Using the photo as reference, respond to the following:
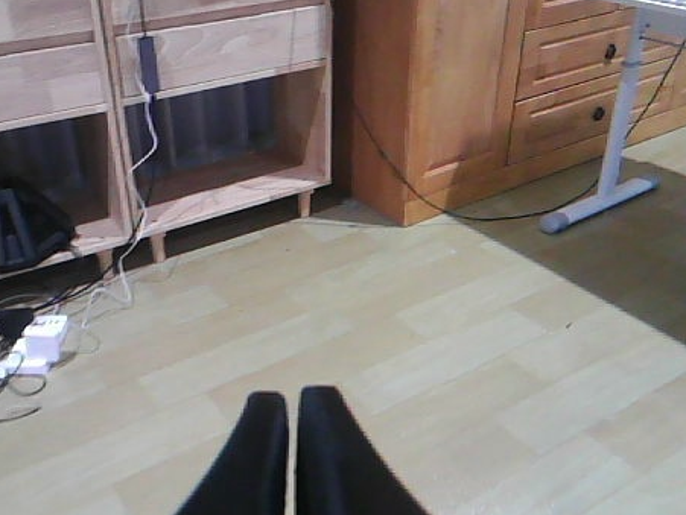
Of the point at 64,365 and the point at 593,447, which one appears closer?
the point at 593,447

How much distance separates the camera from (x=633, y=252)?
6.527ft

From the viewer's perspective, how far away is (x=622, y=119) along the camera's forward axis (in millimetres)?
2069

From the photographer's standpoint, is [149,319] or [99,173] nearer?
[149,319]

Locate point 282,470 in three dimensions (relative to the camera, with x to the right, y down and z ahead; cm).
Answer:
(-0.7, 2.6, 9.1)

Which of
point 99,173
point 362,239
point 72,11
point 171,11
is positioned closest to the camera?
point 72,11

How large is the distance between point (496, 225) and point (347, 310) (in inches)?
23.06

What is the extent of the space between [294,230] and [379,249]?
0.834ft

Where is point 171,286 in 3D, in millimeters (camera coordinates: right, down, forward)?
(-424, 72, 1832)

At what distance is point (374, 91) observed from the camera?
2030 mm

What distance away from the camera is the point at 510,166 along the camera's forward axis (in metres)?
2.283

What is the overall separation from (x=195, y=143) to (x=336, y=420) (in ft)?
7.234

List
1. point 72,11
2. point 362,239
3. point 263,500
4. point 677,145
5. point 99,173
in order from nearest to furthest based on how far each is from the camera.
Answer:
1. point 263,500
2. point 72,11
3. point 99,173
4. point 362,239
5. point 677,145

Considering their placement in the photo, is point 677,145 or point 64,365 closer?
point 64,365

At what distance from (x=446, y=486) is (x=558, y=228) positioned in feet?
3.248

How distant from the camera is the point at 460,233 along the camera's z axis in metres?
2.079

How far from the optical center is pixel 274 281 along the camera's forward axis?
186.1 cm

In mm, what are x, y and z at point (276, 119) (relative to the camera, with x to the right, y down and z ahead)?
(-201, -415, 2248)

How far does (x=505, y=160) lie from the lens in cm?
225.7

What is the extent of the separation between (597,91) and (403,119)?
2.489ft

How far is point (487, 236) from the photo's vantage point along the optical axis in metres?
2.063

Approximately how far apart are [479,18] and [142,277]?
3.531 feet

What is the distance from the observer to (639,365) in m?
1.596
